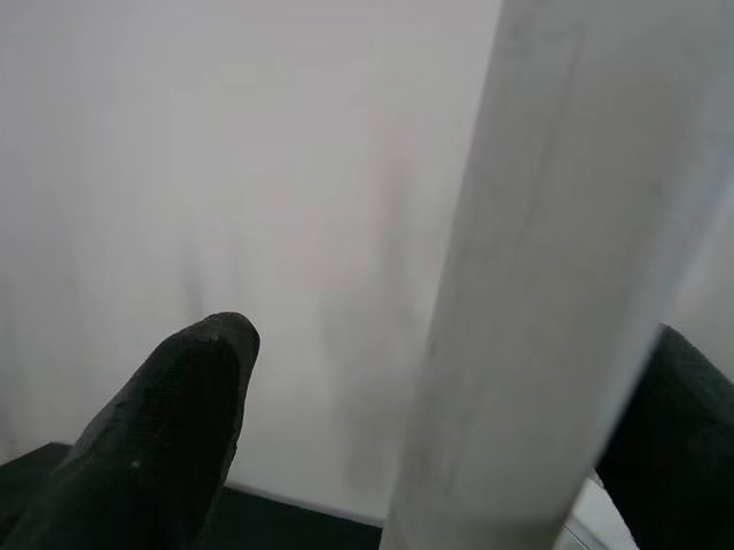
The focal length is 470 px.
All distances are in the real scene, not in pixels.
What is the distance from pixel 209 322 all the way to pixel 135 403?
1.02 inches

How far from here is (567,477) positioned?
2.84 inches

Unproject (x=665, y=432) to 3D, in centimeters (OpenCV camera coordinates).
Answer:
(4.4, 2.4, 6.9)

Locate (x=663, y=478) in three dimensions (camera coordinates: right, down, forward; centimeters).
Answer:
(4.3, 3.0, 6.8)

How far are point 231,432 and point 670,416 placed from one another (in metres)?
0.069

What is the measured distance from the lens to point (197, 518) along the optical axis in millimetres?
63

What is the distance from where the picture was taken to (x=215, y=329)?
3.30 inches

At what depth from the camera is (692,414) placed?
2.60 inches

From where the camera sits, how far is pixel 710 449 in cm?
6.3

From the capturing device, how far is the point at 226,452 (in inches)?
3.01

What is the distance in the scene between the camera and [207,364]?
0.246 ft

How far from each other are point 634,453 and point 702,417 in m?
0.013

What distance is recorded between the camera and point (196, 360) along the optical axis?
7.4cm

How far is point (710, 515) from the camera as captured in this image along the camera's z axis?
0.074 meters

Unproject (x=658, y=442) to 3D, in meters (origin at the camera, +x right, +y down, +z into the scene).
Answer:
(0.044, 0.026, 0.070)
